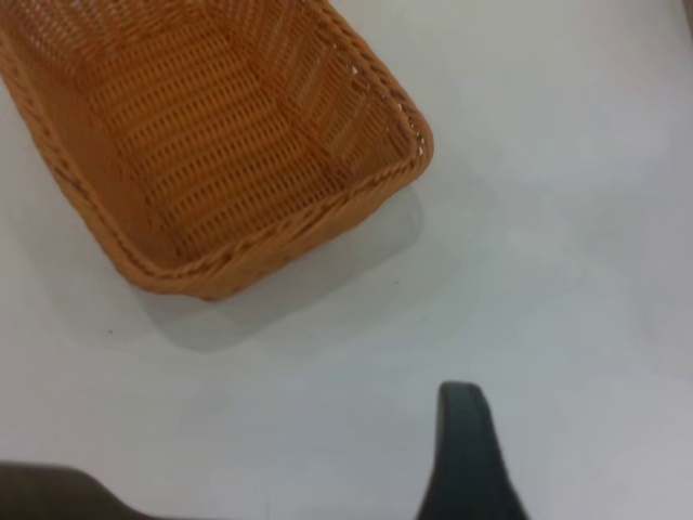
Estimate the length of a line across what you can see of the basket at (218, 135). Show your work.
Actual span: about 21.8 cm
Edges: (40, 150), (432, 150)
Apparent span = 432 - 40 = 392 px
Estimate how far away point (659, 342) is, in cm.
44.3
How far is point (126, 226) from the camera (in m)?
0.361
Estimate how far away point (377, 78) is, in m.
0.409
